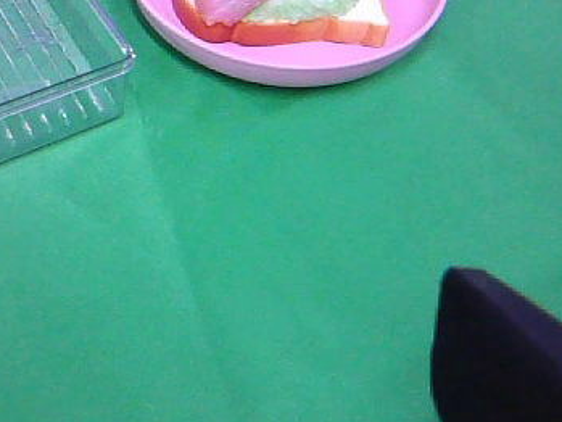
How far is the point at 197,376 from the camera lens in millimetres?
377

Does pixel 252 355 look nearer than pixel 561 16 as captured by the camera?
Yes

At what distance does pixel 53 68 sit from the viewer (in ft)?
1.524

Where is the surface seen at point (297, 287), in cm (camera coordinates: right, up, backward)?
(0.8, -3.8, -41.0)

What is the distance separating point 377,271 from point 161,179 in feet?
0.406

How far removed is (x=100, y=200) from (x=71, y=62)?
103 millimetres

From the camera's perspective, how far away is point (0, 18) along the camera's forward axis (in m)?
0.483

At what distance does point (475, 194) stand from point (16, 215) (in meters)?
0.251

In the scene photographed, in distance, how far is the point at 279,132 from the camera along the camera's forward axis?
464mm

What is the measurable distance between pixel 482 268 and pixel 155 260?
169mm

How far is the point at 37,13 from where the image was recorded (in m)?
0.489

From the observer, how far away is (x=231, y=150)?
451 mm

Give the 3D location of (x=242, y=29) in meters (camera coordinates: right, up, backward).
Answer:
(-0.023, 0.111, -0.481)

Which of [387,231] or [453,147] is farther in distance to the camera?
[453,147]

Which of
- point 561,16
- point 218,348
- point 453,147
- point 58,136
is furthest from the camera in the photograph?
point 561,16

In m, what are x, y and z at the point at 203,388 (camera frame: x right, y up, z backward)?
(-0.036, -0.081, -0.374)

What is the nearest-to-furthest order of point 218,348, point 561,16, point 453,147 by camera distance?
point 218,348 < point 453,147 < point 561,16

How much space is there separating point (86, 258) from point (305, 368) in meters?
0.120

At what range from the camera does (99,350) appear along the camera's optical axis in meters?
0.375

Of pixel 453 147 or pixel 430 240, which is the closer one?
pixel 430 240

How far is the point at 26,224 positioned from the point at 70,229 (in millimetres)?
23

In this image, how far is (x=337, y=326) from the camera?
0.402 m

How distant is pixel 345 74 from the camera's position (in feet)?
1.552
